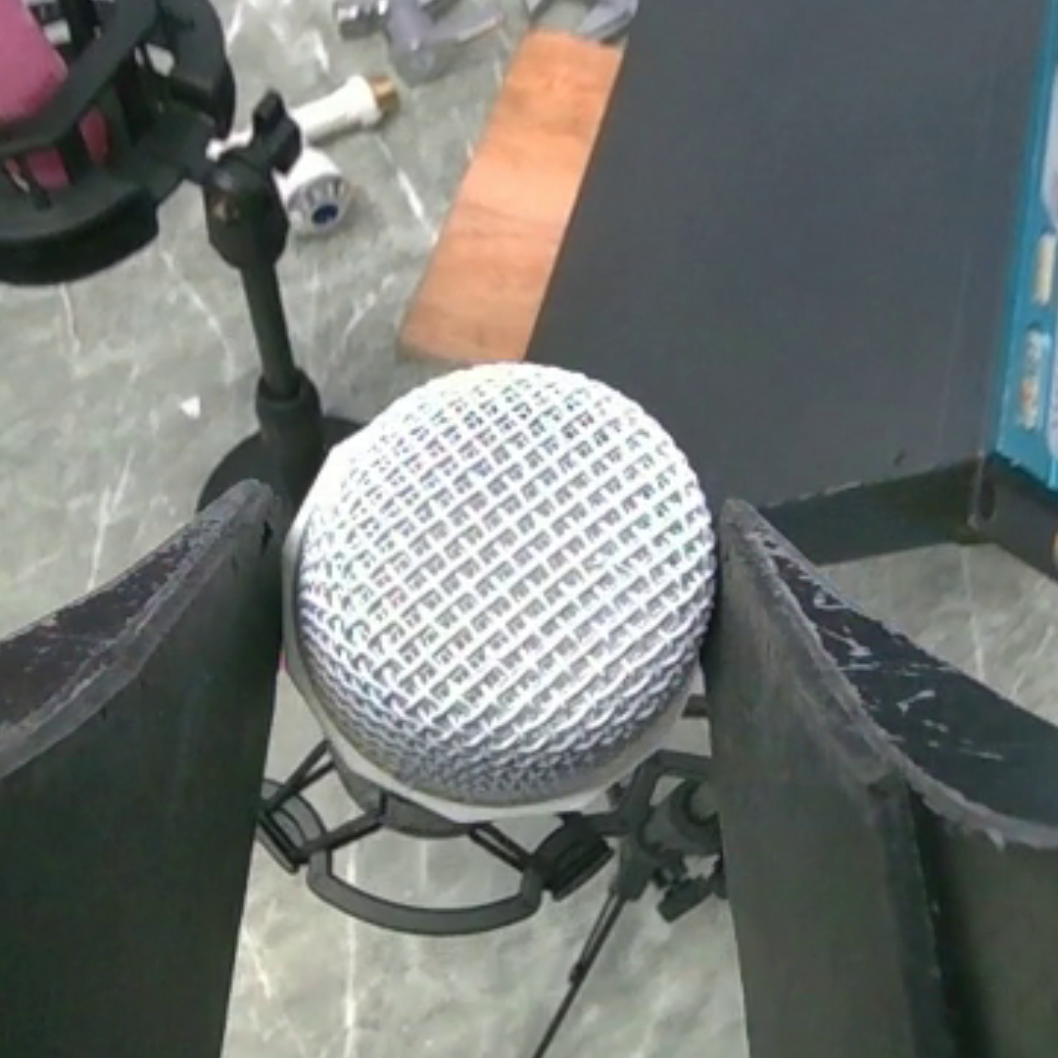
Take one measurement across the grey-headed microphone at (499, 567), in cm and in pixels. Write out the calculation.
Real span ≈ 4.5 cm
Endpoints: (499, 365), (499, 815)
Span in pixels = 815 - 365 = 450 px
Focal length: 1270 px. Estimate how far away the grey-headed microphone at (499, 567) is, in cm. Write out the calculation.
Depth = focal length * real span / span in pixels = 1270 * 4.5 / 450 = 12.7 cm
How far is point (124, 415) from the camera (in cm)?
61.2
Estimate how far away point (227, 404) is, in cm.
61.9
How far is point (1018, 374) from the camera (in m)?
0.343
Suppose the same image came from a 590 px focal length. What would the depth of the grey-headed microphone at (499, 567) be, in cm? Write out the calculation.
Depth = focal length * real span / span in pixels = 590 * 4.5 / 450 = 5.9 cm
